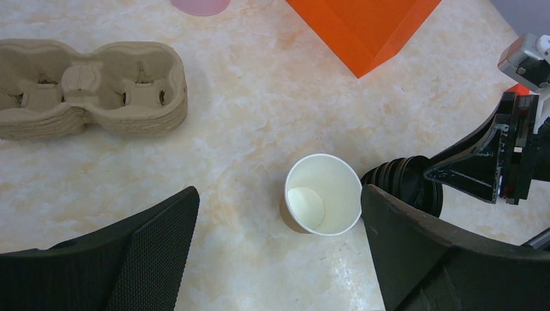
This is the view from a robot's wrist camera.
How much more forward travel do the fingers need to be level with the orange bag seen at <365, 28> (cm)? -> The fingertips would draw level with the orange bag after a forward move of 33.5 centimetres.
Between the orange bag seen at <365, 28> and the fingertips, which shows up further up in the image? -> In the image, the orange bag seen at <365, 28> appears further up.
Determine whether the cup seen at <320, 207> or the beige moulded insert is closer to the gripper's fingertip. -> Weighing the cup seen at <320, 207> against the beige moulded insert, the one closer to the hand is the cup.
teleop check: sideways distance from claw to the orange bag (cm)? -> To be in line with the orange bag, the fingertips should slide 12.8 centimetres to the right.
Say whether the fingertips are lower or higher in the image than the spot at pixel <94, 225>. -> In the image, the fingertips appear higher than the spot at pixel <94, 225>.
